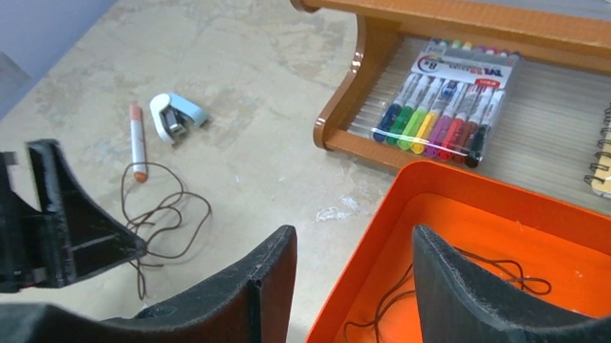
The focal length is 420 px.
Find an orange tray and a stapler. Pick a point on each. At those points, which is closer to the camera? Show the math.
Orange tray: at (578, 248), depth ≈ 32.7 cm
Stapler: at (173, 110), depth ≈ 48.8 cm
Comparison: 32.7 < 48.8
Answer: orange tray
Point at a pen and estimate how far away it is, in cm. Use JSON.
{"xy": [137, 127], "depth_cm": 50.6}
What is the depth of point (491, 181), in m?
0.31
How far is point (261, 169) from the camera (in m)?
0.44
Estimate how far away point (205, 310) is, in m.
0.07
